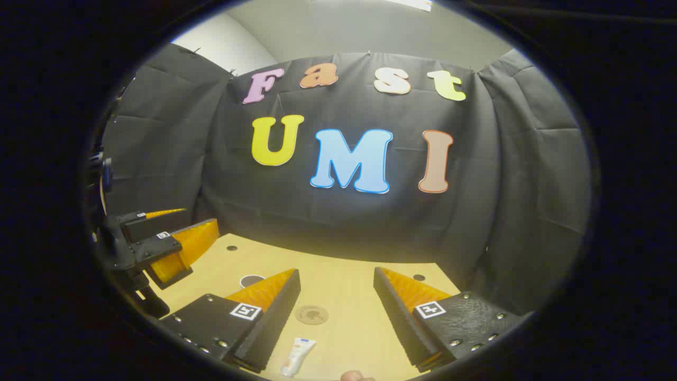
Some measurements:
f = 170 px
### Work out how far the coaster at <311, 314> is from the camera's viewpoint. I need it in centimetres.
35.5

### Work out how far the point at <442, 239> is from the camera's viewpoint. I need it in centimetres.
63.0

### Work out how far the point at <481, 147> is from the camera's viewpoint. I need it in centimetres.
57.3

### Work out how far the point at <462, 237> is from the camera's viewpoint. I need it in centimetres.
61.3

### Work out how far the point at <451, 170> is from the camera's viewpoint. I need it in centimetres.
61.0

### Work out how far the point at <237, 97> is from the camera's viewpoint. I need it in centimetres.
76.2

